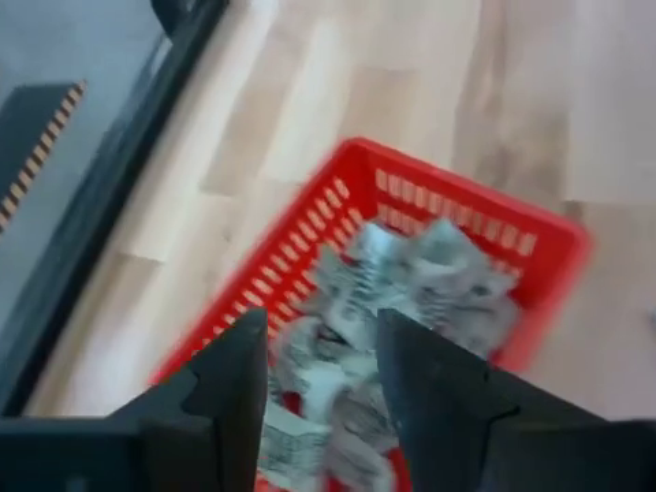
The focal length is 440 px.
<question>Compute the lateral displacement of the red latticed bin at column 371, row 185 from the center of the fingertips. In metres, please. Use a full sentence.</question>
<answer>The lateral move that lines the hand up with the red latticed bin at column 371, row 185 is 0.034m to the right.</answer>
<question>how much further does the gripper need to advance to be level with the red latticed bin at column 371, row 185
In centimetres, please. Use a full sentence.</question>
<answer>The axial distance from the jaws to the red latticed bin at column 371, row 185 is 12.3cm.</answer>
